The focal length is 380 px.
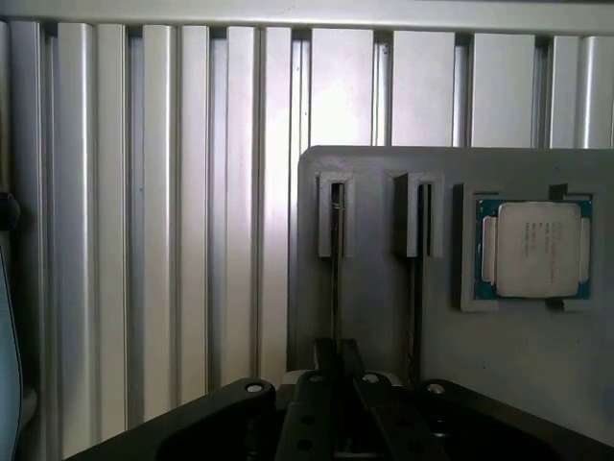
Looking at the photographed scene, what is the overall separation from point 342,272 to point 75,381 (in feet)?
0.46

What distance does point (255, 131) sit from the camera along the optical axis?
0.18 metres

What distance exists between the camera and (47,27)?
18.1cm

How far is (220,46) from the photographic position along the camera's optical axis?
18.4cm

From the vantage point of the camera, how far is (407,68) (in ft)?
0.60

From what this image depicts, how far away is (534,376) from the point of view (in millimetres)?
181

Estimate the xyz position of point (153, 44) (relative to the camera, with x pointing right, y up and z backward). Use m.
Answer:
(-0.073, 0.091, -0.179)

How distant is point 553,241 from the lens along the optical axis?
165 millimetres

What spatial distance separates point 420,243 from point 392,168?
41 mm

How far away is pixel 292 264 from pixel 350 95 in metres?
0.09

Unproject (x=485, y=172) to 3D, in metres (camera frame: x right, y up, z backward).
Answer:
(0.085, 0.029, -0.177)

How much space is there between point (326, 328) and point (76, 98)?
0.535 feet

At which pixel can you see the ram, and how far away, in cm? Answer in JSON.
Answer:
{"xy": [337, 252], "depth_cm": 16.1}

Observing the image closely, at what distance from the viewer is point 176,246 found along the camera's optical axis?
7.26 inches

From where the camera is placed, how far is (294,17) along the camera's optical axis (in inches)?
7.08
